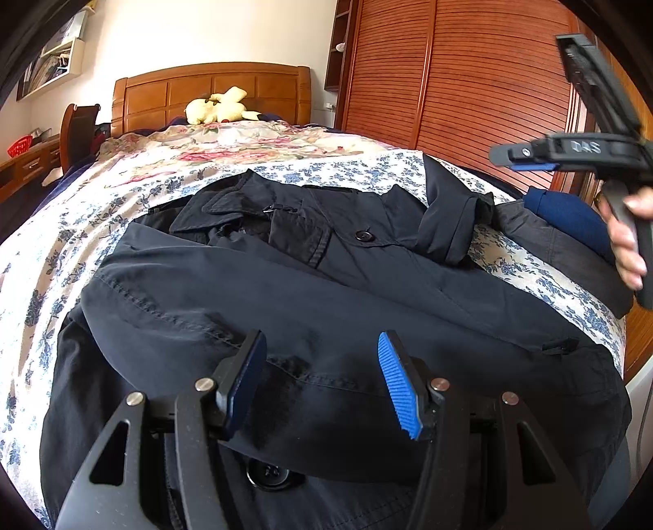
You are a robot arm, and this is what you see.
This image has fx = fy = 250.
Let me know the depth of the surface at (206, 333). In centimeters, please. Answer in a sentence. Along the camera's viewing axis, the surface at (206, 333) is 14.6 centimetres out.
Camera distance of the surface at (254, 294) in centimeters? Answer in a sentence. The photo places the surface at (254, 294) at a depth of 19.8 centimetres.
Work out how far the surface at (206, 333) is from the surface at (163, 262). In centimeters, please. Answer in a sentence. distance from the surface at (206, 333) to the surface at (163, 262) is roughly 10.3 centimetres
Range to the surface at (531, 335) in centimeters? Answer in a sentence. The z-distance from the camera to the surface at (531, 335) is 17.7 centimetres.
